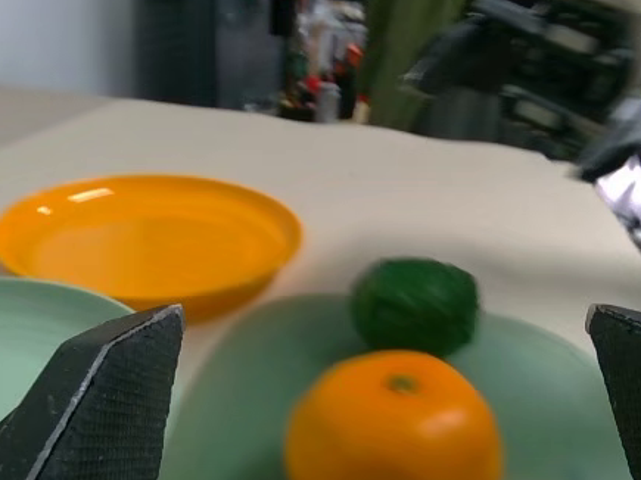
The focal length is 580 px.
Looking at this photo, is pixel (529,75) or pixel (205,292) farther from where the picture was taken?
[1] pixel (529,75)
[2] pixel (205,292)
=> [2] pixel (205,292)
how far apart pixel (205,292) and pixel (529,75)
[1] 35.6 centimeters
[2] 63.8 centimeters
[3] 19.8 centimeters
[4] 114.4 centimeters
=> [3] 19.8 centimeters
Which is nearer in depth, pixel (62,411) or pixel (457,354)?
[1] pixel (457,354)
[2] pixel (62,411)
=> [2] pixel (62,411)
In terms of distance from the camera, does pixel (103,470) exceed pixel (485,309)?
[1] Yes
[2] No
=> [2] No
Depth of pixel (171,336) from the viewer?
[1] 4.2 centimeters
[2] 6.3 centimeters
[3] 9.5 centimeters
=> [3] 9.5 centimeters
How much distance lies between pixel (485,309) and pixel (103,470), point to point?
[1] 14.9 centimeters
[2] 7.2 centimeters
[3] 30.8 centimeters
=> [3] 30.8 centimeters
